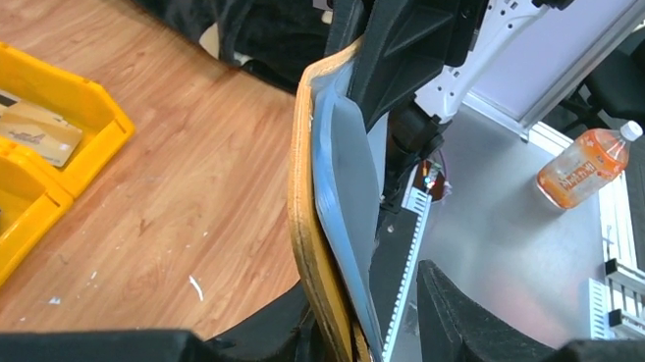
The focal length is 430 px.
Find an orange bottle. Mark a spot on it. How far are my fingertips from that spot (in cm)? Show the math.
Where the fingertips would meet: at (379, 256), depth ≈ 14.9 cm
Orange bottle: at (592, 162), depth ≈ 73.9 cm
Ahead = object depth − fingertip depth = 73.9 − 14.9 = 59.0 cm
Right of the fingertips ≈ 37.0 cm
Down from the fingertips ≈ -9.1 cm
Distance = √(ahead² + right² + down²) = √(59.0² + 37.0² + (-9.1)²) = 70.2 cm
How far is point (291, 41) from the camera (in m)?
0.651
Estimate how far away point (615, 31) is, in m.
0.738
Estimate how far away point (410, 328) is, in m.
0.580
